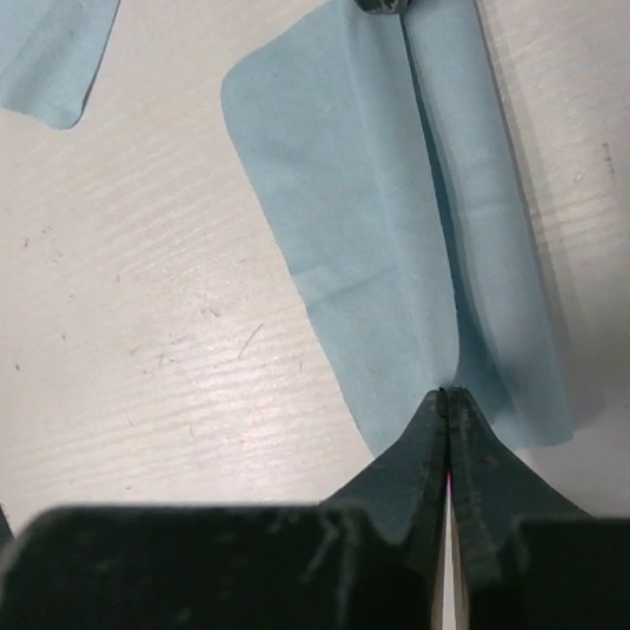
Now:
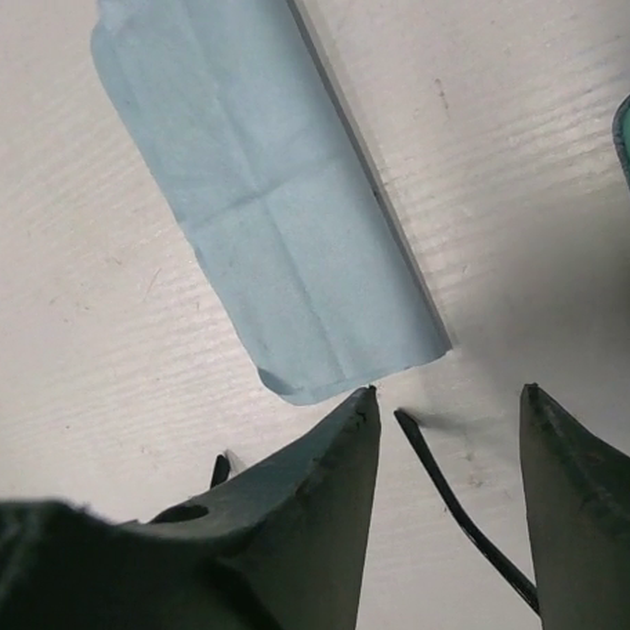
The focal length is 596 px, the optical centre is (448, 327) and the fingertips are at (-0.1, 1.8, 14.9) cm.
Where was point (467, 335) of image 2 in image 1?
[610, 410]
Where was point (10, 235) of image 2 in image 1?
[96, 279]
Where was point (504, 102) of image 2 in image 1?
out of view
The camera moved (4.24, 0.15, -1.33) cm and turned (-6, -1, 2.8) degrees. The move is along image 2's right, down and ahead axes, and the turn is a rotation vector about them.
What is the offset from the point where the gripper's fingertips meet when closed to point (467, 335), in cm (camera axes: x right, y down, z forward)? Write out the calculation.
Same point in image 1: (610, 410)
Lens distortion: small
With the camera's turn undone = (610, 410) rotated by (6, 1, -2.8) degrees = (622, 339)
Disparity in x = 622 - 467 = 155 px
Pixels from centre = 622 - 448 = 174 px
Depth = (focal length * move right - pixels from centre * move ahead) / disparity = (596 * 4.24 - 174 * (-1.33)) / 155 = (2527.04 - (-231.42)) / 155 = 2758.46 / 155 = 17.8 cm
Right of the camera = (x - centre x) * depth / focal length = (467 - 448) * 17.8 / 596 = 0.6 cm
Down from the camera = (y - centre y) * depth / focal length = (335 - 327) * 17.8 / 596 = 0.2 cm
From the fingertips = (right, down, depth) - fingertips = (0.6, 0.2, 17.8) - (-0.1, 1.8, 14.9) = (0.7, -1.6, 2.9) cm
Between the fingers? no
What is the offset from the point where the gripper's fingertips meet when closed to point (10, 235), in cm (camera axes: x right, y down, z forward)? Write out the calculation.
Same point in image 1: (96, 279)
Lens distortion: small
With the camera's turn undone = (96, 279) rotated by (6, 1, -2.8) degrees = (102, 233)
Disparity in x = 102 - 10 = 92 px
Pixels from centre = 102 - 448 = -346 px
Depth = (focal length * move right - pixels from centre * move ahead) / disparity = (596 * 4.24 - (-346) * (-1.33)) / 92 = (2527.04 - 460.18) / 92 = 2066.86 / 92 = 22.5 cm
Right of the camera = (x - centre x) * depth / focal length = (10 - 448) * 22.5 / 596 = -16.5 cm
Down from the camera = (y - centre y) * depth / focal length = (235 - 327) * 22.5 / 596 = -3.5 cm
From the fingertips = (right, down, depth) - fingertips = (-16.5, -3.5, 22.5) - (-0.1, 1.8, 14.9) = (-16.4, -5.3, 7.6) cm
Between the fingers? no
